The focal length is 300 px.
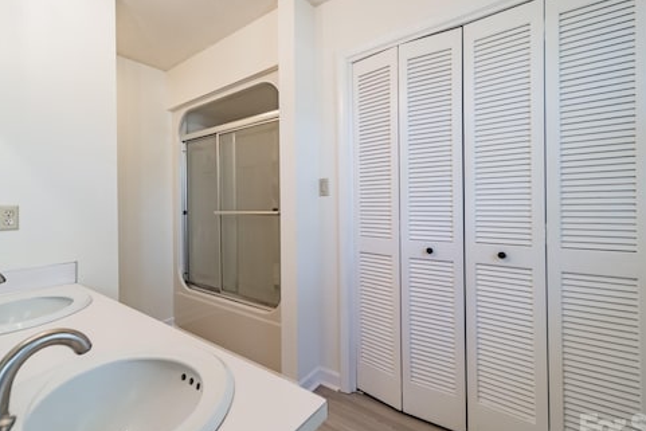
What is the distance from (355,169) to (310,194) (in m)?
0.31

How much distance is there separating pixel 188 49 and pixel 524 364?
114 inches

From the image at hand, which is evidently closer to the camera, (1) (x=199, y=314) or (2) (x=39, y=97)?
(2) (x=39, y=97)

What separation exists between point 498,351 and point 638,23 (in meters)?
1.36

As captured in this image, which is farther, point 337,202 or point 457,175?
point 337,202

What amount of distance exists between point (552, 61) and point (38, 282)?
7.93 feet

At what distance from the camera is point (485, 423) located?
1483 millimetres

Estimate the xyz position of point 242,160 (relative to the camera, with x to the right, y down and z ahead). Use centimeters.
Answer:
(-68, -45, 234)

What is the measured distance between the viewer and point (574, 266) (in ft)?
4.29

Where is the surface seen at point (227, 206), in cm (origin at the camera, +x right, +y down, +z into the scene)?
(-84, -9, 246)

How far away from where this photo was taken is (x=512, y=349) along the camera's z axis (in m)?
1.43

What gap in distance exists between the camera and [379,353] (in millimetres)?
1761

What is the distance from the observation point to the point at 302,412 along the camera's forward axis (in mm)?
591

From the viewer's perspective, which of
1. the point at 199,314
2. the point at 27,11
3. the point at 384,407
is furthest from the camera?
the point at 199,314

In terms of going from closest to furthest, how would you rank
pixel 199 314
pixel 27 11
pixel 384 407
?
pixel 27 11 < pixel 384 407 < pixel 199 314

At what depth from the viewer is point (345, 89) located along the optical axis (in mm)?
1790

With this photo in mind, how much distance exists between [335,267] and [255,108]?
4.76ft

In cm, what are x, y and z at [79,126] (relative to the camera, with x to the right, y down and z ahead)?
(-125, -46, 136)

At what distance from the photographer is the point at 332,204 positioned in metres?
1.88

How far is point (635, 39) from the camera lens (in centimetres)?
118

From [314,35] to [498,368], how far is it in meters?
2.08

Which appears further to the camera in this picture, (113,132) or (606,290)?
(113,132)

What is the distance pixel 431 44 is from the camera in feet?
5.07
